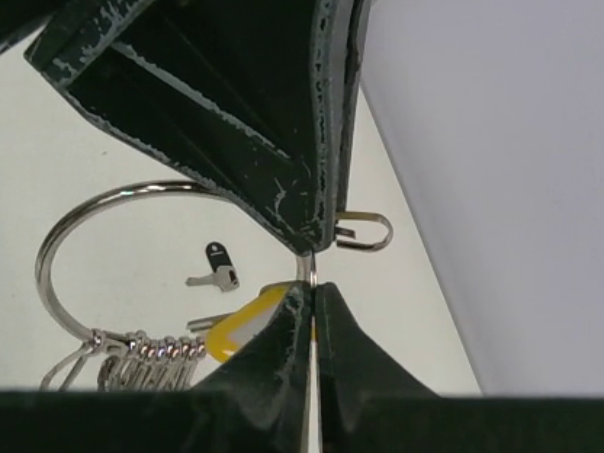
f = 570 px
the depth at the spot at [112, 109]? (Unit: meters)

Its depth is about 0.128 metres.

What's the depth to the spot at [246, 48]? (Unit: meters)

Looks like 0.116 metres.

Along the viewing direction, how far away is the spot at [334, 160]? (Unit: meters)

I'd say 0.133 metres.

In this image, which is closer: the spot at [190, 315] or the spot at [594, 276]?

The spot at [190, 315] is closer.

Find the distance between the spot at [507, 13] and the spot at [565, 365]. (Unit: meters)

0.447 metres

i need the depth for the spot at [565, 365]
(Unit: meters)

It's 0.644 metres away.

